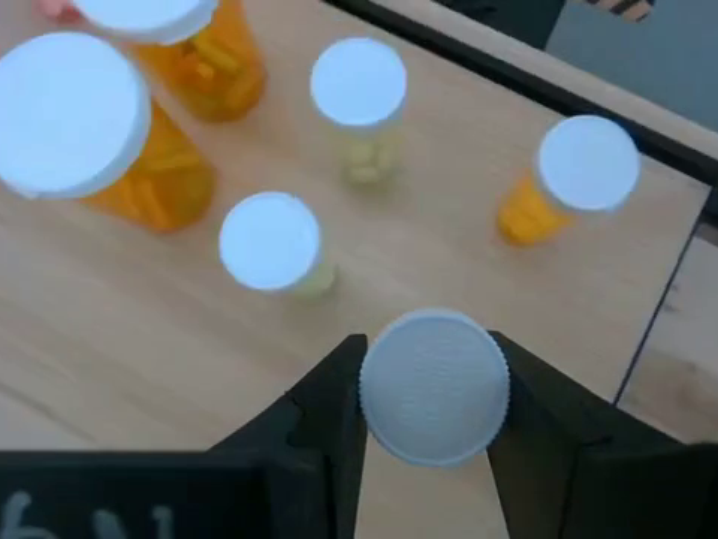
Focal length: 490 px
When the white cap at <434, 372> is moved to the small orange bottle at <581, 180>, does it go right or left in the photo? right
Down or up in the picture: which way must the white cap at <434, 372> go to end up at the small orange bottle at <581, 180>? up
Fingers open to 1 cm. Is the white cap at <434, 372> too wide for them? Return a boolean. True
